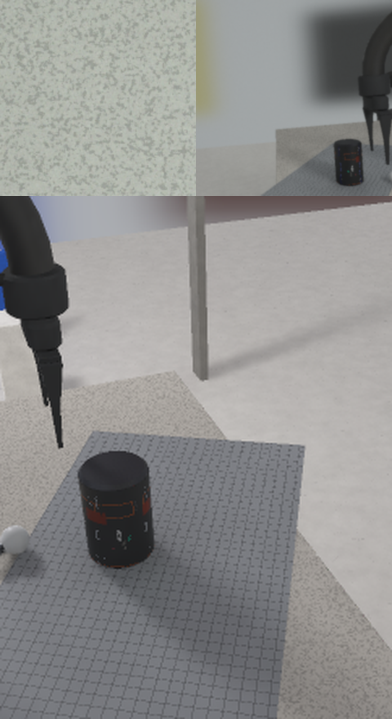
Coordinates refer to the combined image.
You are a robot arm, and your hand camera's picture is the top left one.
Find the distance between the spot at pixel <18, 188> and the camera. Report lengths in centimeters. Approximately 24.0 centimeters.
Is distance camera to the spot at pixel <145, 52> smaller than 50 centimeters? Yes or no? Yes
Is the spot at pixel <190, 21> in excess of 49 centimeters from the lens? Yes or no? No
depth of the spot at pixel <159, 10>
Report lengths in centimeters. Approximately 27.0 centimeters.
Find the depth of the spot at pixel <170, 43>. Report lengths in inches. I'd say 10.6 inches.
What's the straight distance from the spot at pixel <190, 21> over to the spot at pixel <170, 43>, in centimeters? Close to 1.9 centimeters.
